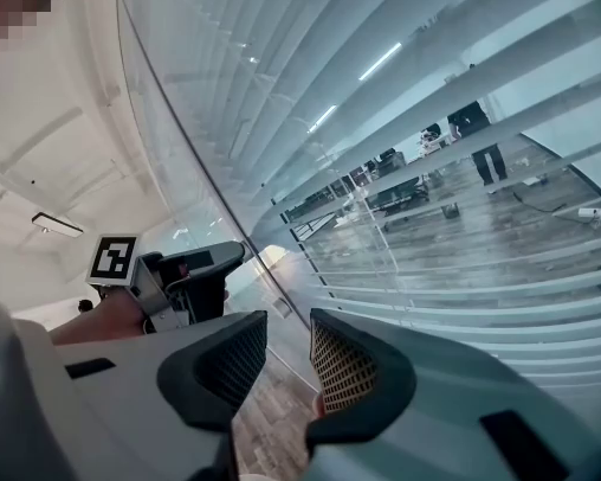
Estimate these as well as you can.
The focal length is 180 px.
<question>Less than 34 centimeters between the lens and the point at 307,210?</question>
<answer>Yes.</answer>
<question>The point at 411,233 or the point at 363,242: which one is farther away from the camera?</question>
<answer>The farther one is the point at 363,242.</answer>
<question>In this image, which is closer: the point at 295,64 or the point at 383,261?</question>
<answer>The point at 295,64.</answer>
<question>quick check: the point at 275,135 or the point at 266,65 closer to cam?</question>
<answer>The point at 266,65 is closest.</answer>
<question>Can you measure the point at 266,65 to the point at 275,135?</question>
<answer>Just about 5.8 centimeters.</answer>
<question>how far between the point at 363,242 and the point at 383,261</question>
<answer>~2.2 centimeters</answer>
